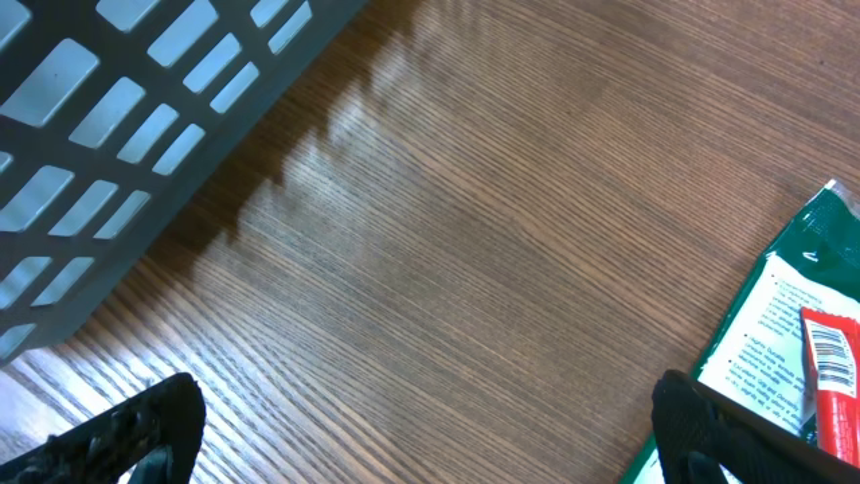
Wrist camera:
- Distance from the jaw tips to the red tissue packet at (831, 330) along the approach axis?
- 3.6 inches
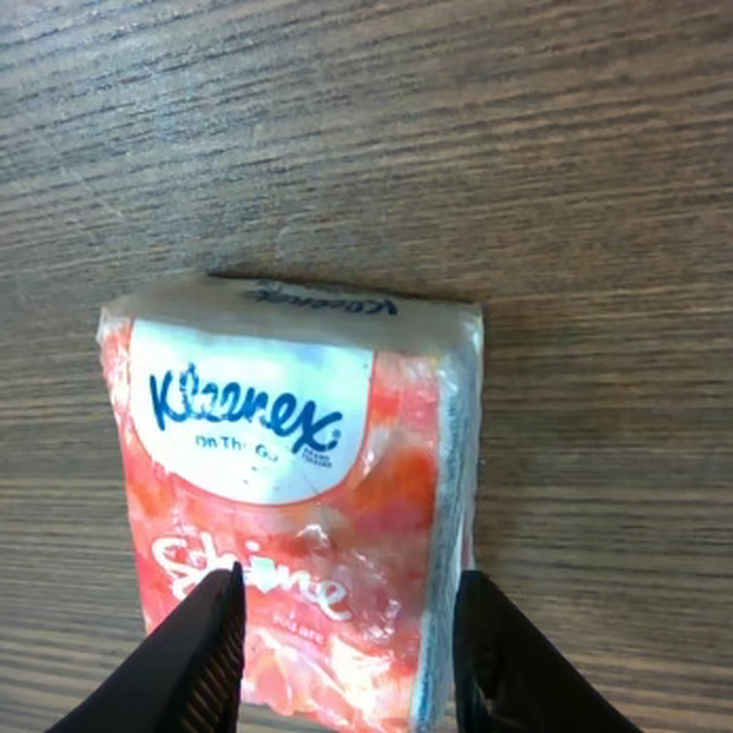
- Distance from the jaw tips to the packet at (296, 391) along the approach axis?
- 0.3 inches
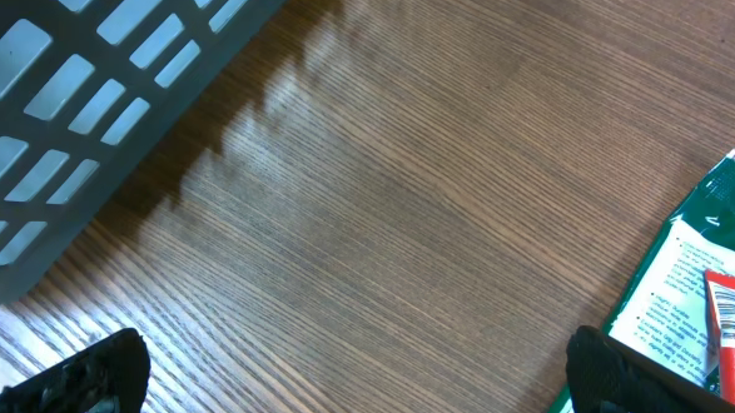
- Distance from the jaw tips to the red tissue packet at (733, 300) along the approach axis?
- 3.4 inches
